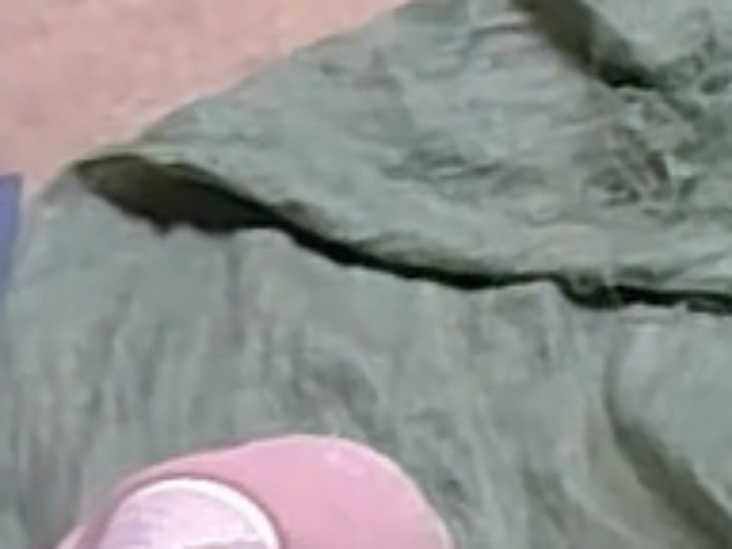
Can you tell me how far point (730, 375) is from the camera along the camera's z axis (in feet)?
3.48

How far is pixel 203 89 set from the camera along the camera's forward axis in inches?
47.17

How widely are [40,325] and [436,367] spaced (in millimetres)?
195

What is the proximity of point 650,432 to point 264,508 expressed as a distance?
52.6 cm

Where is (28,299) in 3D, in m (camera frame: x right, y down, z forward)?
(-0.165, 0.012, 1.061)

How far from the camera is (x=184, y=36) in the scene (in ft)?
4.05

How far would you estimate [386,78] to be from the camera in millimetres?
1166

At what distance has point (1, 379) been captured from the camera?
104.2 centimetres

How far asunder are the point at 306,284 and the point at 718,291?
20.5 cm

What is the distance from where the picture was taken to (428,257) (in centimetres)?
110.9

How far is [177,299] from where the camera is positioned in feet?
3.55

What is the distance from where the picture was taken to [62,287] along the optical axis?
1069 millimetres

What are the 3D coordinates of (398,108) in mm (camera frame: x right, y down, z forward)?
(17, -89, 1155)

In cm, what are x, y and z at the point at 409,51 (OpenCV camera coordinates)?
(2.4, -12.1, 117.5)

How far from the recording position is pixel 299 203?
1121 millimetres
